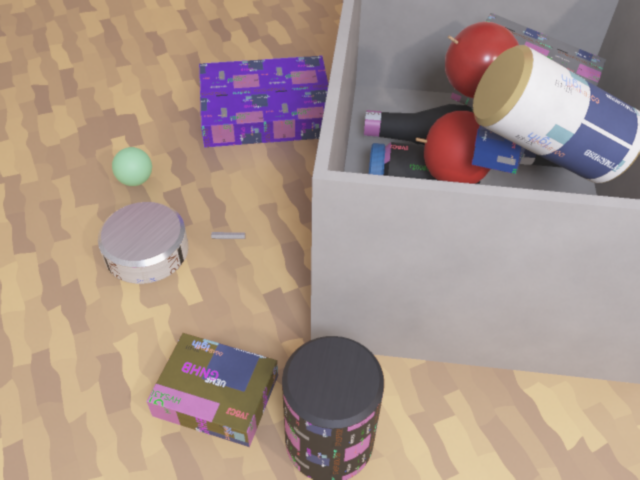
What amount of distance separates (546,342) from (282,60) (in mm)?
482

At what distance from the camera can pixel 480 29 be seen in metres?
0.59

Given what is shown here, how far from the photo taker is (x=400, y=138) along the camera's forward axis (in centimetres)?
77.6

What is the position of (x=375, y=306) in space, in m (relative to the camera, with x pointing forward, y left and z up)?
(0.568, -0.046, -0.055)

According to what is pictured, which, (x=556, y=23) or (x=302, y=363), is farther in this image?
(x=556, y=23)

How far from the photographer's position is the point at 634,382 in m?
0.61

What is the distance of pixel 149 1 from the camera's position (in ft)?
3.28

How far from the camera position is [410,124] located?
2.508 ft

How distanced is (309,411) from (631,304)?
0.26 meters

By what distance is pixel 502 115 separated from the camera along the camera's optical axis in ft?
1.64

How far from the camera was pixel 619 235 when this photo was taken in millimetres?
469

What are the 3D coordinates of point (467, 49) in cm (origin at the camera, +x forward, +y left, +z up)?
(58.7, -12.7, 16.4)

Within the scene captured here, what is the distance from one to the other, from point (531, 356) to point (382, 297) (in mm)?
151

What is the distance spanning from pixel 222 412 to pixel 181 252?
0.603 ft

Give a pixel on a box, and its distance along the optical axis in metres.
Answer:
[214,389], 0.569 metres

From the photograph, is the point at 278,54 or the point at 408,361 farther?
the point at 278,54

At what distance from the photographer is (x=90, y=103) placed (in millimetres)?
850

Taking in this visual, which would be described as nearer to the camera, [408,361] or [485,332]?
[485,332]
